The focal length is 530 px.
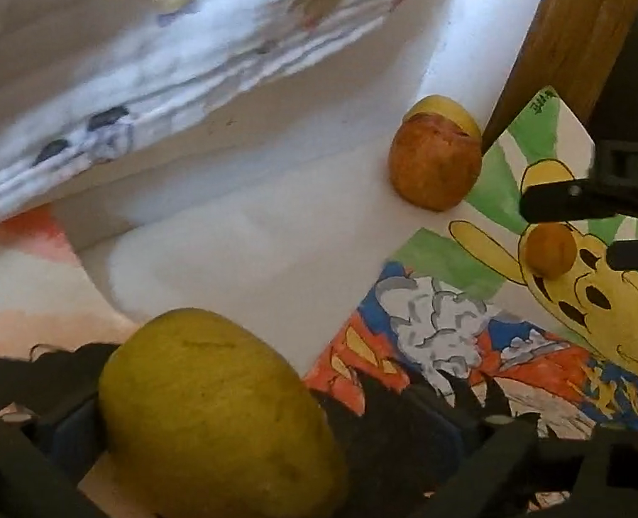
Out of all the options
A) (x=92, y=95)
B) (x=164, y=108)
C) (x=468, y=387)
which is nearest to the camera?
(x=92, y=95)

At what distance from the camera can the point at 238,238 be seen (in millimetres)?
253

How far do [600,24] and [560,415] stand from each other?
1.011ft

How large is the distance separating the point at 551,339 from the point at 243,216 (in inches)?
6.68

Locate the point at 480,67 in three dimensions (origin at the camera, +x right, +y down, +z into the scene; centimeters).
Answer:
(14.1, -16.3, 41.6)

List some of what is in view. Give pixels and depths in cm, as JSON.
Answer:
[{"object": "large yellow-green fruit", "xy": [218, 425], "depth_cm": 11.2}]

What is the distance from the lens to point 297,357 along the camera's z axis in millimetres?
204

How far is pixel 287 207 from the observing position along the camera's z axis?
0.947 ft

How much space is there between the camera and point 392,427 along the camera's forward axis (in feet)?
0.627

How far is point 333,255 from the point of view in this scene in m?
0.271

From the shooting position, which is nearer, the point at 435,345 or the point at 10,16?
the point at 10,16

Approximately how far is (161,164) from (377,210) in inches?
5.83

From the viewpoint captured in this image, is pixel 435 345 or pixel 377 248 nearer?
pixel 435 345

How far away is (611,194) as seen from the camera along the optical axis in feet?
0.647

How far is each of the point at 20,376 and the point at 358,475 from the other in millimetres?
118

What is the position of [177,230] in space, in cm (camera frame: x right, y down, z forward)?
(-6.5, -1.3, 23.8)

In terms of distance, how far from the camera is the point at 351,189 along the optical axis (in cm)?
33.2

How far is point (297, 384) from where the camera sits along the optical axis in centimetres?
13.0
